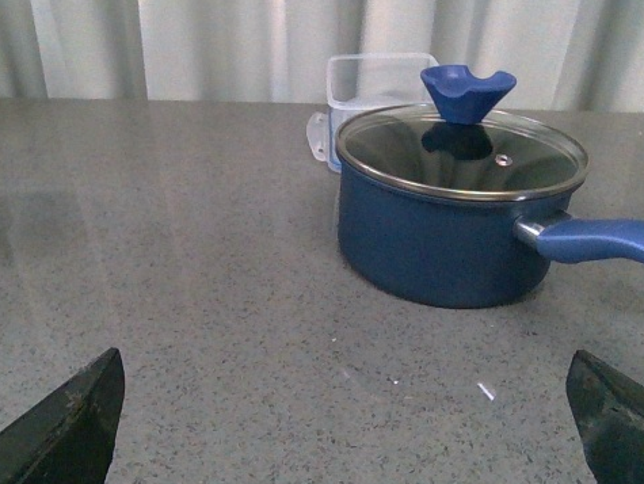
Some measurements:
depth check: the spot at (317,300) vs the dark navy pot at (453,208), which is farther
spot at (317,300)
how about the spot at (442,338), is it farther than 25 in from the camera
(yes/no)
No.
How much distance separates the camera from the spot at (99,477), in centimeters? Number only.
8.8
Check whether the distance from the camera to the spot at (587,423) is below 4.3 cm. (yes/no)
No.
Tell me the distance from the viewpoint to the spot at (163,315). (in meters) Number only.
0.356
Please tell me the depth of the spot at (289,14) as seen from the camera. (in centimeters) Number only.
71.0
